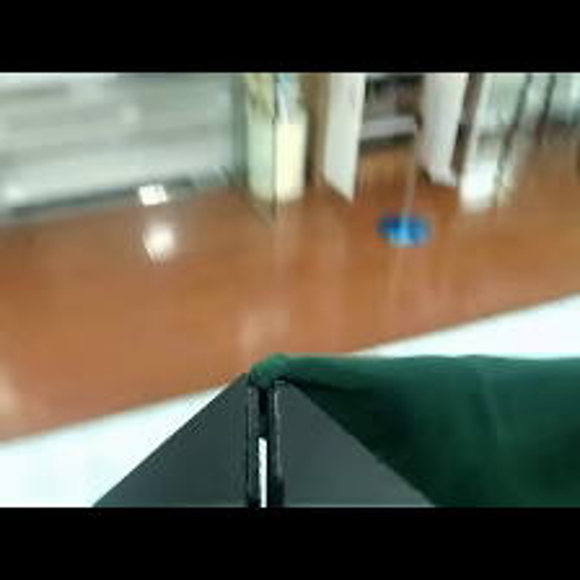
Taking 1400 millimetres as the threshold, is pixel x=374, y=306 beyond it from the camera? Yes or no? No.
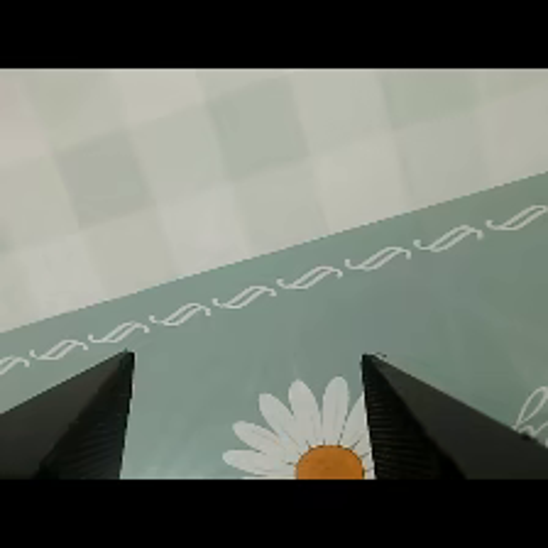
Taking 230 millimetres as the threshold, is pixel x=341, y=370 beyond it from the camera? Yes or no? Yes.
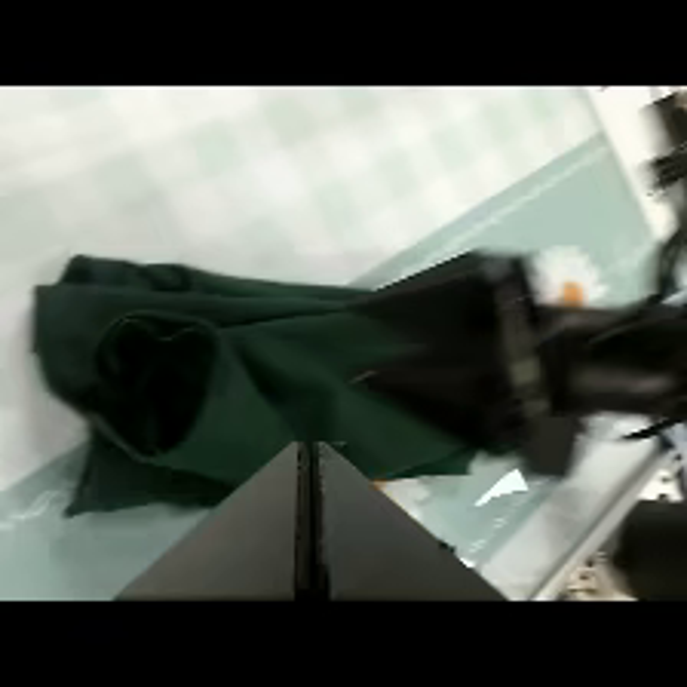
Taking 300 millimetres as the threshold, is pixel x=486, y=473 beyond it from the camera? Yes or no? Yes.
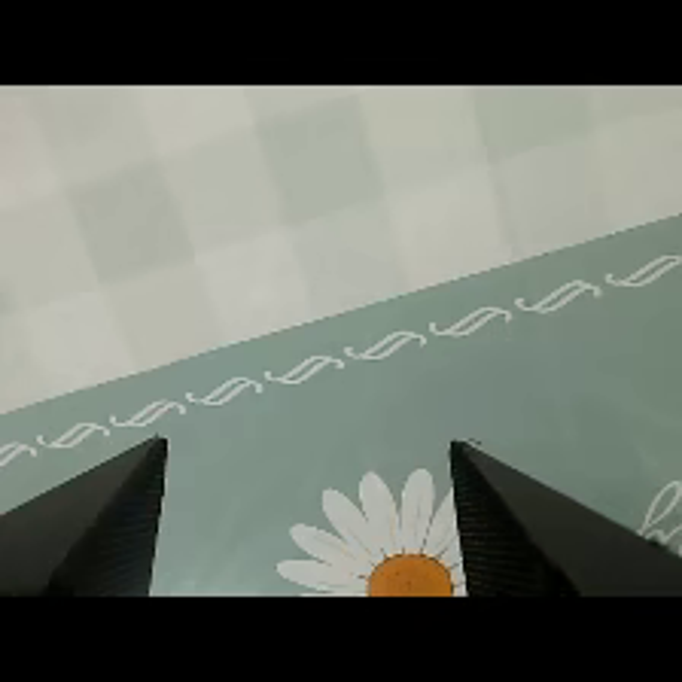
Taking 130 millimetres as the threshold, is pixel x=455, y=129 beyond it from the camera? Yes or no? Yes.
